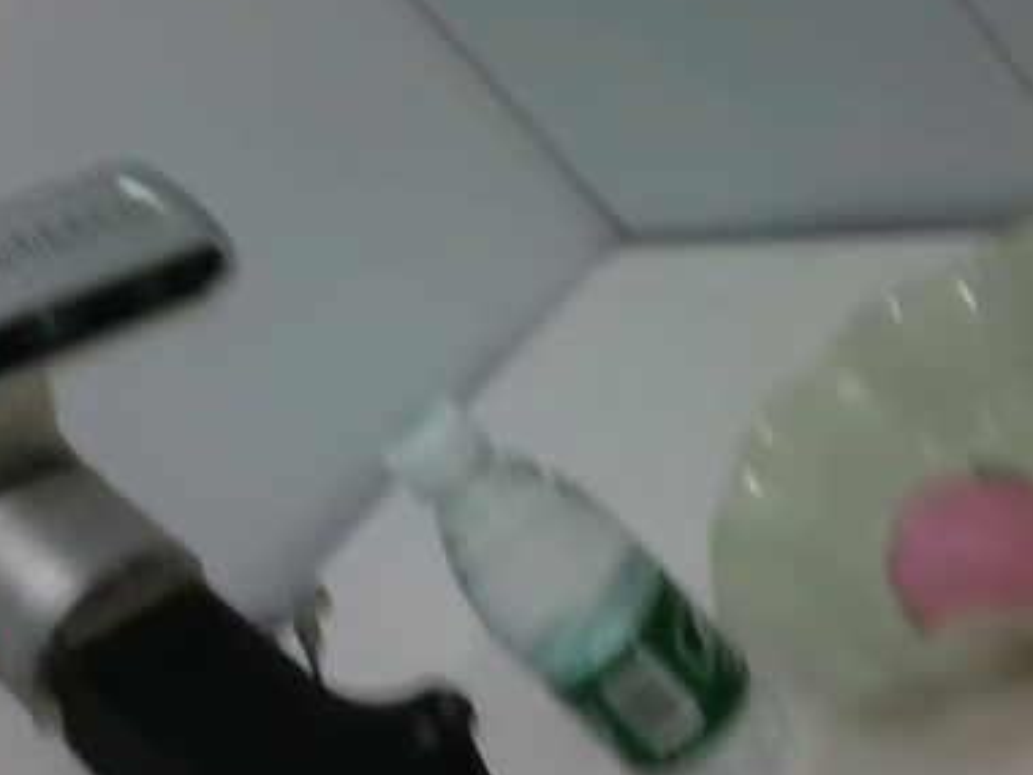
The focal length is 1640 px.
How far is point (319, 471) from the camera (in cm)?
102.1
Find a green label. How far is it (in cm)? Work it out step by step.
Pixel: (670, 683)
Edge pixels: (609, 741), (714, 630)
Size in the image = √((714 - 609)² + (741 - 630)²) = 153 px
Real size ≈ 5.2 cm
Depth = focal length · real size / size in the image = 1640 · 5.2 / 153 = 55.7 cm
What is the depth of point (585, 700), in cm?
55.7
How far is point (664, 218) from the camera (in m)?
1.025
